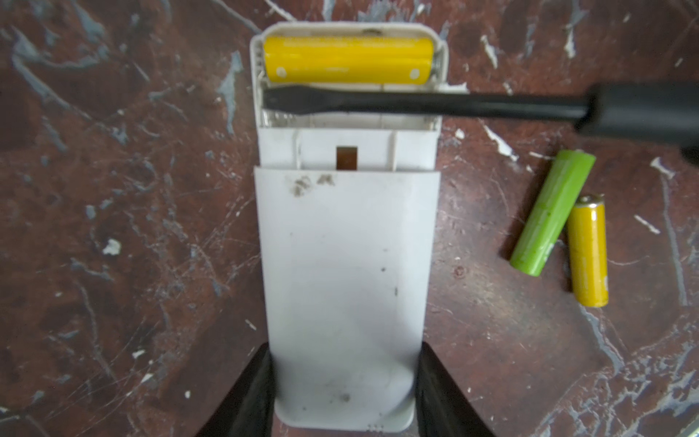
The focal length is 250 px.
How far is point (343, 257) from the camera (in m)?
0.071
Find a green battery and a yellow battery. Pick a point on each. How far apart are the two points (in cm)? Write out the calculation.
Green battery: at (571, 167), depth ≈ 8.4 cm
Yellow battery: at (586, 232), depth ≈ 9.1 cm
Gap across the image ≈ 2.5 cm
Depth gap = 9.1 − 8.4 = 0.7 cm
Straight-line distance = √(gap across the image² + depth gap²) = √(2.5² + 0.7²) = 2.6 cm
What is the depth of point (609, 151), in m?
0.092
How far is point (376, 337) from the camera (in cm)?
7.8
